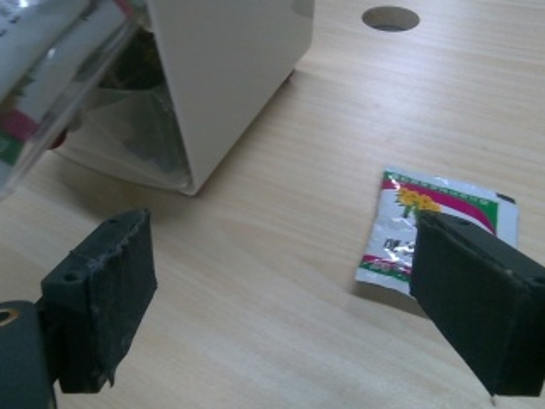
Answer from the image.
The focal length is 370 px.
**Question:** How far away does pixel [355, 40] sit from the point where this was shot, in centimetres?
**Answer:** 31.4 cm.

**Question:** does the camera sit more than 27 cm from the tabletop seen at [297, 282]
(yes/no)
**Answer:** No.

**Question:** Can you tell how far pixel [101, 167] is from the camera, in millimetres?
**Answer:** It's roughly 187 mm from the lens.

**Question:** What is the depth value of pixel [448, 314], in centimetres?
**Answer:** About 8.8 cm.

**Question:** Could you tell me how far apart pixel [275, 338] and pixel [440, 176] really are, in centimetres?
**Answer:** That's roughly 13.3 cm.

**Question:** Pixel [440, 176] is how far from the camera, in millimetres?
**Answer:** 218 mm, roughly.

